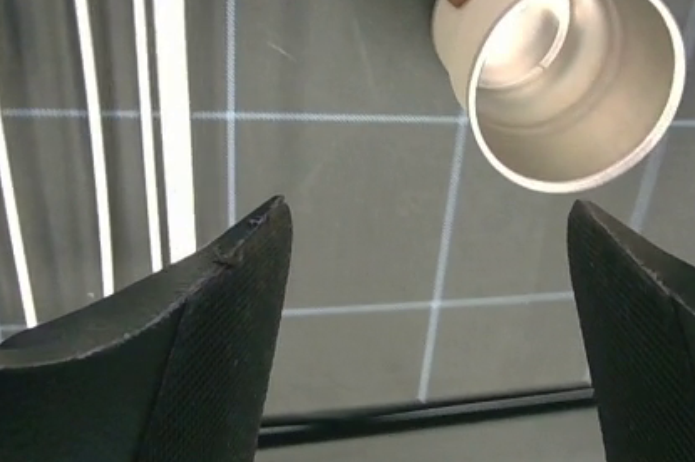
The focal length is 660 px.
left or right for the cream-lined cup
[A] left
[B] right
B

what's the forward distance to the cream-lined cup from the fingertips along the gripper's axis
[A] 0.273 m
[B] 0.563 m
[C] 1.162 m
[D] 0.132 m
D

